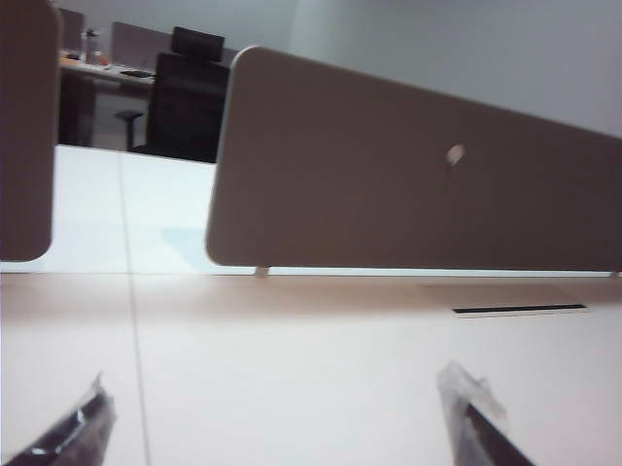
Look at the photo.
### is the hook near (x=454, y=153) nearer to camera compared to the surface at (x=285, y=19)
yes

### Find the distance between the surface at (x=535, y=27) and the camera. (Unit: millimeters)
Estimated at 1642 millimeters.

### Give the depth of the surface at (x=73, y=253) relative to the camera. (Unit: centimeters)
Estimated at 67.0 centimeters.

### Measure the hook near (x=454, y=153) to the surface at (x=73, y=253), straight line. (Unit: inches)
Just about 25.4 inches.

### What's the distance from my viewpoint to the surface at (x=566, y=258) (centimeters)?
It's about 105.4 centimeters away.

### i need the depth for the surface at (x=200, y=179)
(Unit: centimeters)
Approximately 119.1 centimeters.

